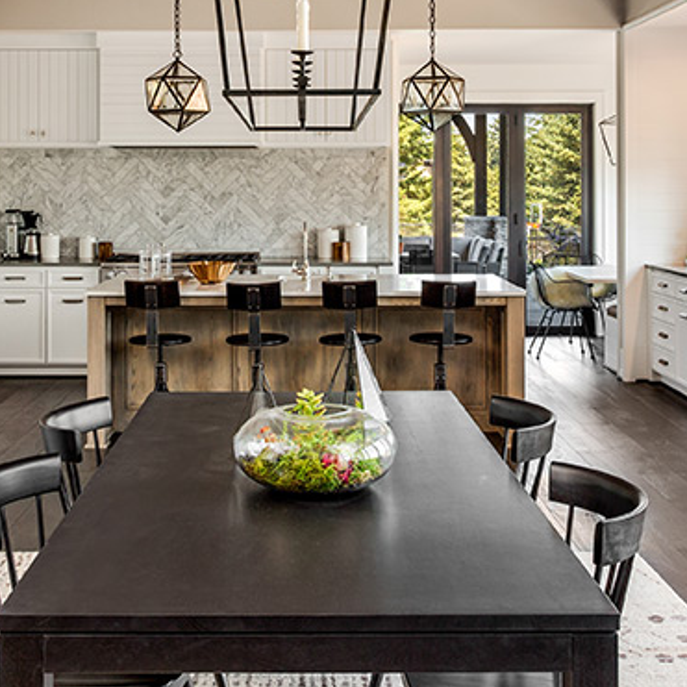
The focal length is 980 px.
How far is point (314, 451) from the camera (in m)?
2.104
